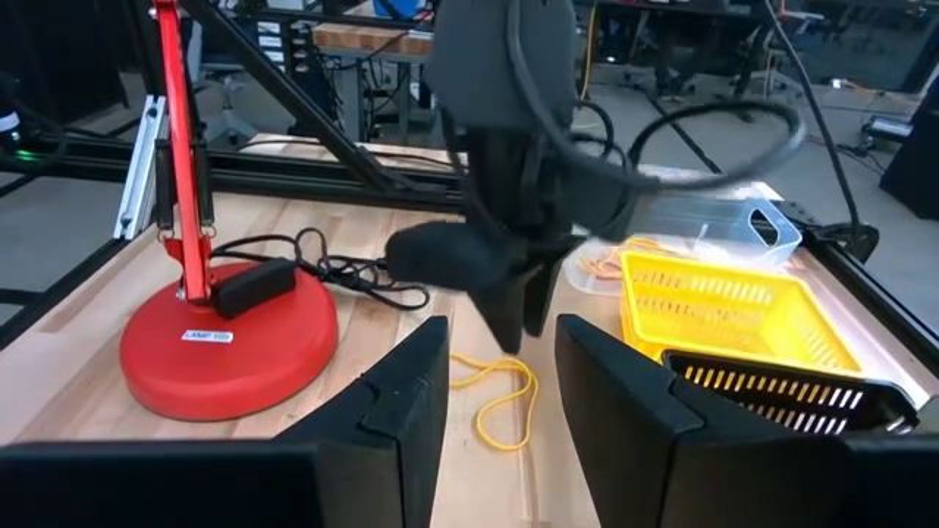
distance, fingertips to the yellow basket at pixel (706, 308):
36.4 centimetres
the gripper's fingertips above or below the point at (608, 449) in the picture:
above
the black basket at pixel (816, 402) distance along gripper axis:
16.9 centimetres
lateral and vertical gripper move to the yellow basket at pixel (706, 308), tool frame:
right by 19.8 centimetres, down by 13.0 centimetres
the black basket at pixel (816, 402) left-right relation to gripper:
right
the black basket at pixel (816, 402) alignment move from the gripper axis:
right by 22.5 centimetres, down by 14.7 centimetres
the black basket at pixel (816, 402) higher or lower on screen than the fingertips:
lower
